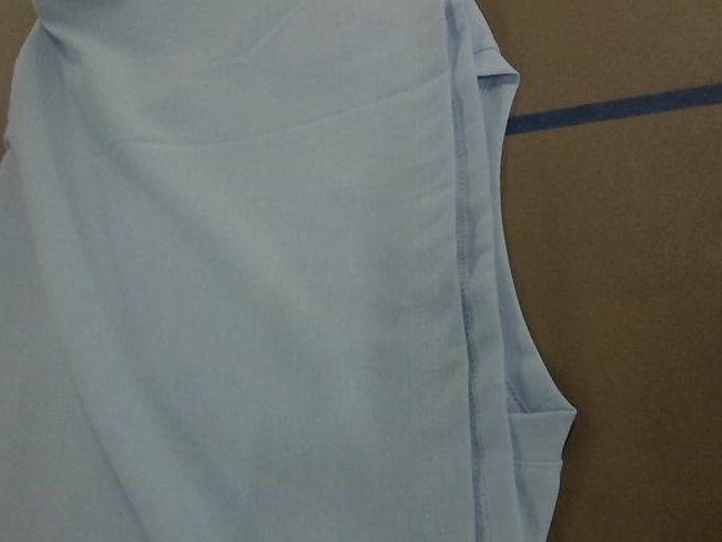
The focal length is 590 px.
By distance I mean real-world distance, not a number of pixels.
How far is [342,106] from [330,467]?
185 mm

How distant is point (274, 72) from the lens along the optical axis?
35.3 centimetres

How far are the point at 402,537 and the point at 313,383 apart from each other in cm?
7.4

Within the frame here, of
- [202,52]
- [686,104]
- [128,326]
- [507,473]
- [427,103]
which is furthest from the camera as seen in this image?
[202,52]

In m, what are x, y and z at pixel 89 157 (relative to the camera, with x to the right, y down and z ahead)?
(-0.174, -0.073, 0.387)

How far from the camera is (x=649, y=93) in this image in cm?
25.4

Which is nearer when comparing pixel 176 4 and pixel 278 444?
pixel 278 444

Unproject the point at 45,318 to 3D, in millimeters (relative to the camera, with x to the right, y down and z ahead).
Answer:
(-181, 27, 346)

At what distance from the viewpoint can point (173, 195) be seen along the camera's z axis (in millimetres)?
344

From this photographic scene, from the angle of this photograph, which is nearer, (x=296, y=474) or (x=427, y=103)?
(x=296, y=474)

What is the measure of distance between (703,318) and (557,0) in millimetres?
173

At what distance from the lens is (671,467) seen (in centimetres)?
20.0

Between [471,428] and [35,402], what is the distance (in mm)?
238

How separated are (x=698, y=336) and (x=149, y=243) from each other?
10.76 inches

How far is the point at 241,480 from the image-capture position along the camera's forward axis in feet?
0.855

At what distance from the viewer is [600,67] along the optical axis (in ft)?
0.880

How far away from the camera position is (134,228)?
346 mm

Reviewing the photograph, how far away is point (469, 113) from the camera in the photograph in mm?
279

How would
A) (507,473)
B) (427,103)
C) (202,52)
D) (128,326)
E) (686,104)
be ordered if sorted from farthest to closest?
(202,52) > (128,326) > (427,103) > (686,104) > (507,473)

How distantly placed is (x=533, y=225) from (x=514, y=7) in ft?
0.412

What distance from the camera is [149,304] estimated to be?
32.0 cm

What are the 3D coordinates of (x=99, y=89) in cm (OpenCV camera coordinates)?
(-17.8, -12.4, 41.0)
